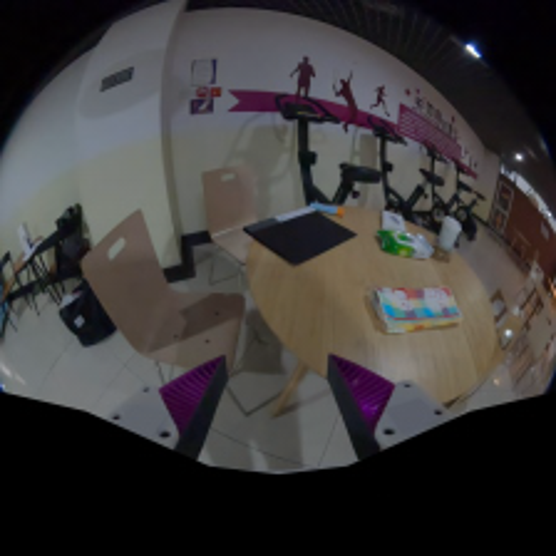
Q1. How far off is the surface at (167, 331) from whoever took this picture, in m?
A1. 0.796 m

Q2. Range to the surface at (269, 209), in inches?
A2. 88.4 in

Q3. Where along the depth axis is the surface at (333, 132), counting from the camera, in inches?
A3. 75.5 in

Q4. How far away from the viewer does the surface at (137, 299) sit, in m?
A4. 0.694 m

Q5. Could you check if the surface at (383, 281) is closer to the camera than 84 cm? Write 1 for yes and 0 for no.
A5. 1

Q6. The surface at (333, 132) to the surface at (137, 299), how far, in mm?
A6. 2343 mm

